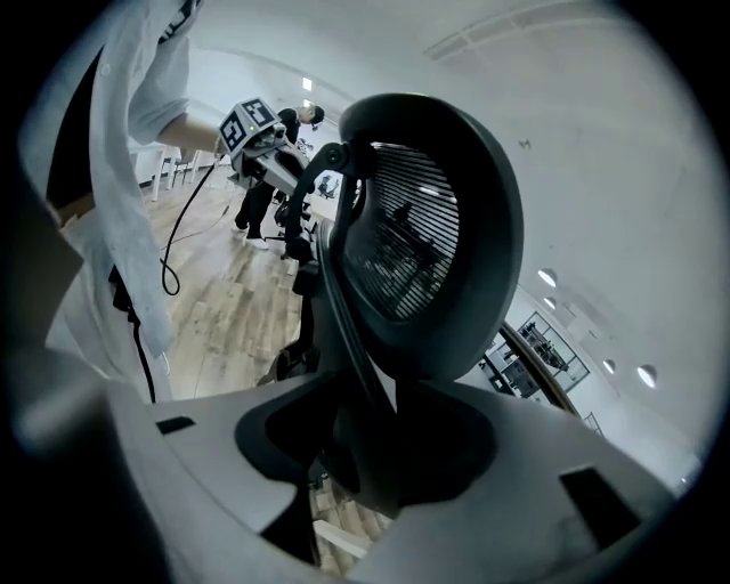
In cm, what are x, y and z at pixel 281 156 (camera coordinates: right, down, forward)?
(-15.3, -23.7, 24.5)

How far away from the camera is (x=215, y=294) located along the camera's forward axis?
105.1cm

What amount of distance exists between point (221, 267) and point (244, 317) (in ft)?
2.011

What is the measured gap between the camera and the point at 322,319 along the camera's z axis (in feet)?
0.442

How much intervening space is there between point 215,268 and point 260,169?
152.5 cm

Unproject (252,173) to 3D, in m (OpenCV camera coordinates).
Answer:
(-0.201, -0.202, 0.237)

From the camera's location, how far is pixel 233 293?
116.7 cm

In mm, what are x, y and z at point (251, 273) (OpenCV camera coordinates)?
(-1101, -147, 1463)

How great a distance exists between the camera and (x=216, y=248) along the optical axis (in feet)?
4.596

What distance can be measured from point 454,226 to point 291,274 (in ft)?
6.330

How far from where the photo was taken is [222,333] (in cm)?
89.3

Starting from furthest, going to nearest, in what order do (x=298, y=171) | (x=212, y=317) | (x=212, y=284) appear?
(x=212, y=284), (x=212, y=317), (x=298, y=171)

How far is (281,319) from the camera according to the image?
127.2 centimetres

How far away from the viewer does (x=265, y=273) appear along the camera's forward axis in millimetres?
1576

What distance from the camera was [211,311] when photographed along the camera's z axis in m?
0.939

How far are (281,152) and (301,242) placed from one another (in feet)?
0.772

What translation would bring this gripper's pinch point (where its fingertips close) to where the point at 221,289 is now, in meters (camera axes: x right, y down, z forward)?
(-1.136, -0.048, 1.017)

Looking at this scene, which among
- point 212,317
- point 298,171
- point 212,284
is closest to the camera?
point 298,171

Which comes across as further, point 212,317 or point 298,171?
point 212,317

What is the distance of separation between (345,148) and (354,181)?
0.096 feet

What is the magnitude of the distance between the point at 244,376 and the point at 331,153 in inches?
44.54

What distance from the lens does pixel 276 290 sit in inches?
58.96

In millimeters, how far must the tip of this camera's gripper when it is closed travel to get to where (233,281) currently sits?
1618

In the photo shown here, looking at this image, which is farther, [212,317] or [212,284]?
[212,284]

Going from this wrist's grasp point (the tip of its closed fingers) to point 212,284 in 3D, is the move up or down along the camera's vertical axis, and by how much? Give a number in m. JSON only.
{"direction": "up", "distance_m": 0.084}
